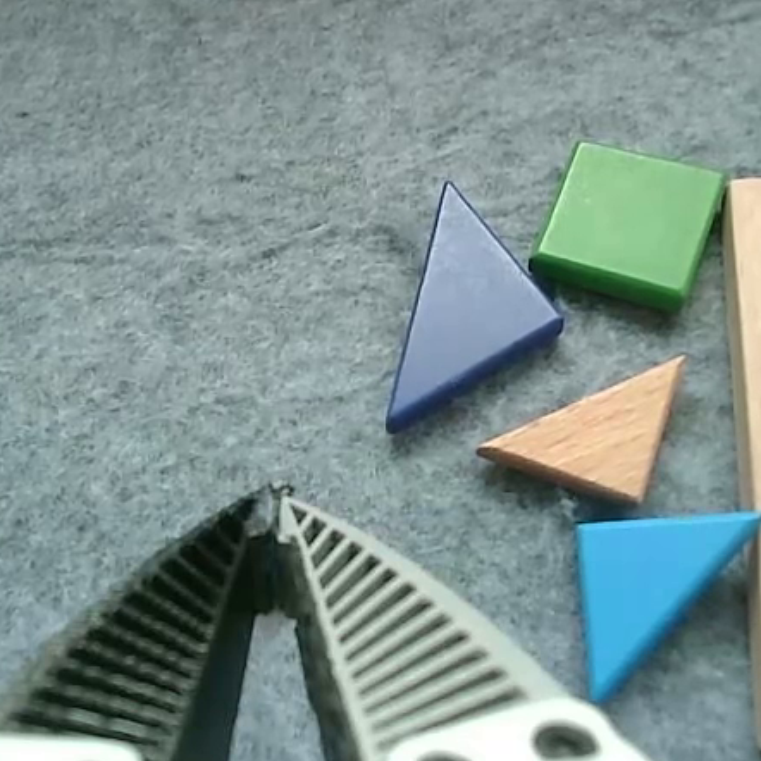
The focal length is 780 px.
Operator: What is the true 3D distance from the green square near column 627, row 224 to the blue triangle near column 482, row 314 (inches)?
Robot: Somewhere around 1.5 inches.
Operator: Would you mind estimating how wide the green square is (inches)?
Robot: roughly 1.3 inches
